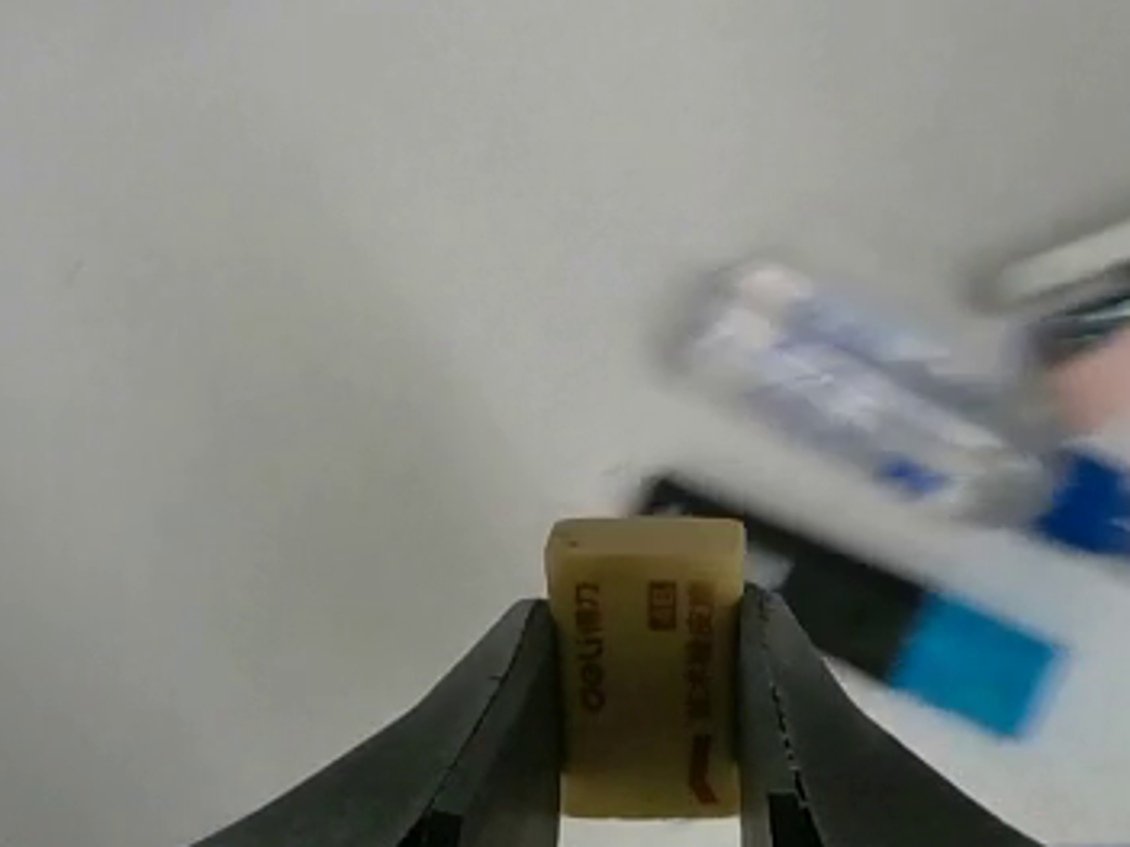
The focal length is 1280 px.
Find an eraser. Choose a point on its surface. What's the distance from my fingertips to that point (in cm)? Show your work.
Where the fingertips would meet: at (654, 624), depth ≈ 14.9 cm
Eraser: at (645, 587), depth ≈ 13.5 cm
Ahead = object depth - fingertip depth = 13.5 - 14.9 = -1.4 cm
Right of the fingertips ≈ 0.0 cm
Down from the fingertips ≈ -0.6 cm
Total distance = √(ahead² + right² + down²) = √((-1.4)² + 0.0² + (-0.6)²) = 1.5 cm
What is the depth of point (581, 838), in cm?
31.4
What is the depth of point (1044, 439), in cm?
28.7
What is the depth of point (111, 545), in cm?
33.6
